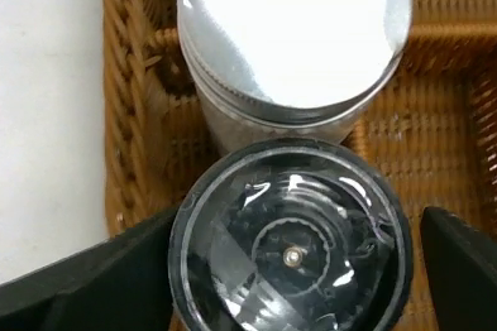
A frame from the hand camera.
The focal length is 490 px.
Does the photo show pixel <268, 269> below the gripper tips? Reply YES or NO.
YES
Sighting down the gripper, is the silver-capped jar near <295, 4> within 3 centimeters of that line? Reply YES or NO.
NO
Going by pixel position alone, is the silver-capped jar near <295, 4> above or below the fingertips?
above
